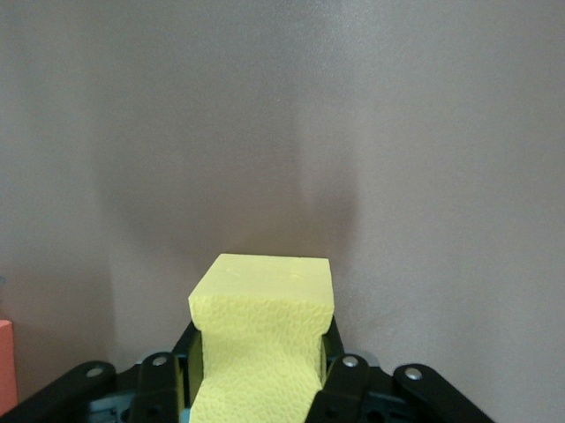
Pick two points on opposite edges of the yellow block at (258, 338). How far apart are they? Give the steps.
Physical size ≈ 4.7 cm
Edge pixels: (202, 338), (320, 338)
Size in the image = 320 - 202 = 118 px
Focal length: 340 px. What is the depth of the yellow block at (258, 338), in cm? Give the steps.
Distance from the camera = focal length × physical size / size in the image = 340 × 4.7 / 118 = 13.5 cm
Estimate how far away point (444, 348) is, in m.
0.20
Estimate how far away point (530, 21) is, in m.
0.17
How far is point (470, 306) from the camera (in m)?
0.19
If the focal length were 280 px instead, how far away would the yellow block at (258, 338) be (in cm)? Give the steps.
Distance from the camera = focal length × physical size / size in the image = 280 × 4.7 / 118 = 11.2 cm
